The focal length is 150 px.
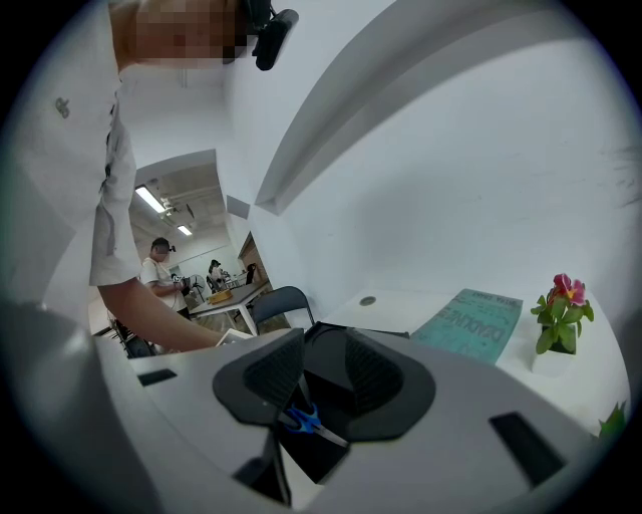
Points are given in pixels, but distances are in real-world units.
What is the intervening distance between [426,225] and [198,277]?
636.3 cm

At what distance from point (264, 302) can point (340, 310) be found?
2.317 ft

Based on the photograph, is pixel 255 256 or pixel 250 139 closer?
pixel 250 139

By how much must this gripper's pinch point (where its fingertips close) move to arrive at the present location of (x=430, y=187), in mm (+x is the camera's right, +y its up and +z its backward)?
(289, 235, -225)

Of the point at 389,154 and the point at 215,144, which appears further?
the point at 215,144

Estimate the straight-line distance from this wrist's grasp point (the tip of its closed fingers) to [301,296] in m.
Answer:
1.011

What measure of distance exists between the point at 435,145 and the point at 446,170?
2.72 inches

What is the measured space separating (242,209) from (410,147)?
1.244 metres

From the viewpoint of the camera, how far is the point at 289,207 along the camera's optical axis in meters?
0.968

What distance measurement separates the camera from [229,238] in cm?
511.7

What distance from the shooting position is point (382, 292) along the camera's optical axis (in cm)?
58.1

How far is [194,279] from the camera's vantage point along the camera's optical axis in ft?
14.415

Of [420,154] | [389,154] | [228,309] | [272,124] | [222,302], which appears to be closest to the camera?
[420,154]

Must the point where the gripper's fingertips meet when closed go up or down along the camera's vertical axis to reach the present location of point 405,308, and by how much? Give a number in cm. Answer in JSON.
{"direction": "down", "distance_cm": 10.9}

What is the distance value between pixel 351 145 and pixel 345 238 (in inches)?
14.71

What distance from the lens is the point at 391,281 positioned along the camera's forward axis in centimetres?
55.1

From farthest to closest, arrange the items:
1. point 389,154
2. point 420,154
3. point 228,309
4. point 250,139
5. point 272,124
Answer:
point 228,309
point 250,139
point 272,124
point 389,154
point 420,154

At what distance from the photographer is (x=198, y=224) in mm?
4261

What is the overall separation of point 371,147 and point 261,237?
96.6cm

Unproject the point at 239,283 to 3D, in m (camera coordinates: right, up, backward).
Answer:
(-1.948, -0.628, -3.216)

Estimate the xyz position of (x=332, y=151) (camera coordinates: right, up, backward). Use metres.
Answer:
(0.034, 0.414, -0.527)

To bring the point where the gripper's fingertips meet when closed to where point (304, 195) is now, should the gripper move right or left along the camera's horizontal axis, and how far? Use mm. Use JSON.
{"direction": "left", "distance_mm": 98}

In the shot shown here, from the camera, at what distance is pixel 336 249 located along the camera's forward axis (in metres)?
0.752

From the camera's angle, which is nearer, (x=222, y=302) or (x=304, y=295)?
(x=304, y=295)

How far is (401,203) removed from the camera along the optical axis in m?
0.415

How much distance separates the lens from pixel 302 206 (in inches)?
33.22

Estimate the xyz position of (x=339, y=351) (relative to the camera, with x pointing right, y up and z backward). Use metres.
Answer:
(0.032, -0.193, -0.277)
